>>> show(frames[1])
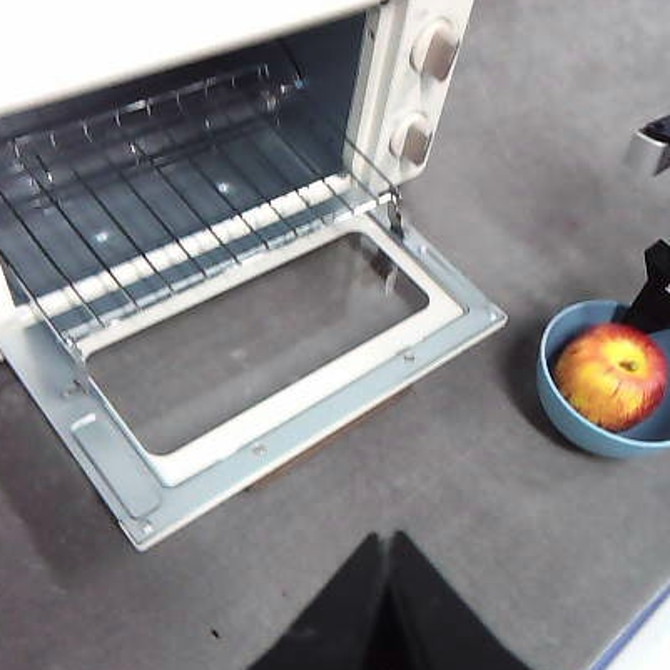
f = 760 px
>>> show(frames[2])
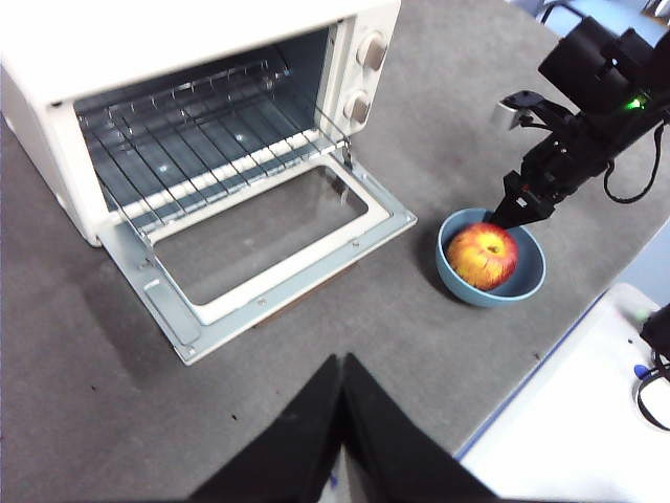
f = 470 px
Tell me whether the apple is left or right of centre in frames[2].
right

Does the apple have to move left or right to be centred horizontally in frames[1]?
left

